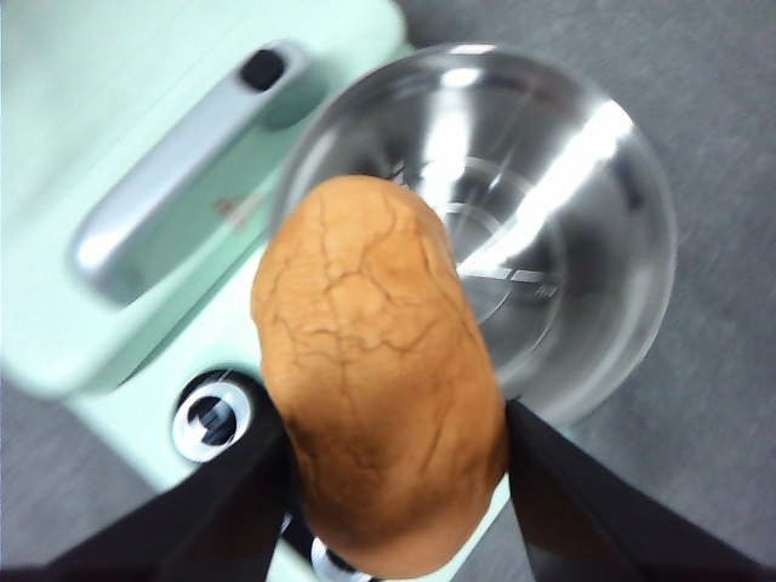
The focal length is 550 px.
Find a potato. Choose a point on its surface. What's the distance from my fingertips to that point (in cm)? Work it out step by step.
Where the fingertips would meet: at (402, 420), depth ≈ 12.3 cm
Potato: at (381, 378), depth ≈ 10.5 cm
Forward = object depth - fingertip depth = 10.5 - 12.3 = -1.8 cm
Right of the fingertips ≈ -0.4 cm
Down from the fingertips ≈ -1.2 cm
Straight-line distance = √(forward² + right² + down²) = √((-1.8)² + (-0.4)² + (-1.2)²) = 2.2 cm
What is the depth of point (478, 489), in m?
0.11
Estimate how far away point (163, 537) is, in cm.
7.3
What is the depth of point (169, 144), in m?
0.22
